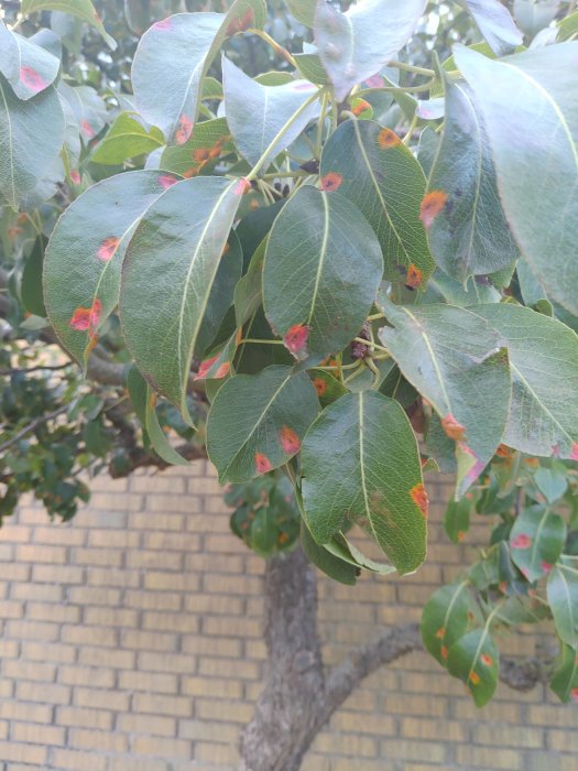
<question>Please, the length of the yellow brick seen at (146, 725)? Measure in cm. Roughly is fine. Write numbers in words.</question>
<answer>Twenty-two centimetres</answer>
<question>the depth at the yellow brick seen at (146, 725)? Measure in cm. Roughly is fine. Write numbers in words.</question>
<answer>Three hundred two centimetres</answer>
